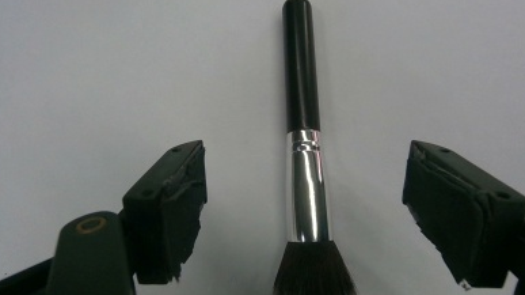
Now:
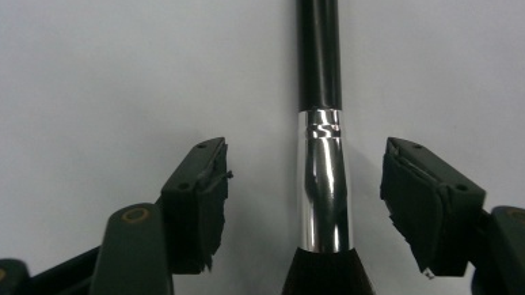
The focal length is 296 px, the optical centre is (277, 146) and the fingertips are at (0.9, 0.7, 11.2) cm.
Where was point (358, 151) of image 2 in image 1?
[336, 166]
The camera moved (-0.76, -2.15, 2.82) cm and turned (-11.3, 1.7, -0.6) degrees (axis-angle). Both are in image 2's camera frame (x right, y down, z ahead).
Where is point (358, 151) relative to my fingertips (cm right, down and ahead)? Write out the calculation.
Same point in image 1: (336, 166)
Lens distortion: small
Without the rotation = (336, 166) rotated by (11.3, -1.7, 0.6) degrees = (327, 108)
Shift in y = 108 - 151 = -43 px
Pixels from centre = 108 - 146 = -38 px
Depth = (focal length * move down - pixels from centre * move ahead) / shift = (296 * (-2.15) - (-38) * 2.82) / (-43) = (-636.4 - (-107.16)) / (-43) = -529.24 / (-43) = 12.3 cm
Right of the camera = (x - centre x) * depth / focal length = (358 - 277) * 12.3 / 296 = 3.4 cm
Down from the camera = (y - centre y) * depth / focal length = (151 - 146) * 12.3 / 296 = 0.2 cm
From the fingertips = (right, down, depth) - fingertips = (3.4, 0.2, 12.3) - (0.9, 0.7, 11.2) = (2.5, -0.5, 1.1) cm
Between the fingers? maybe
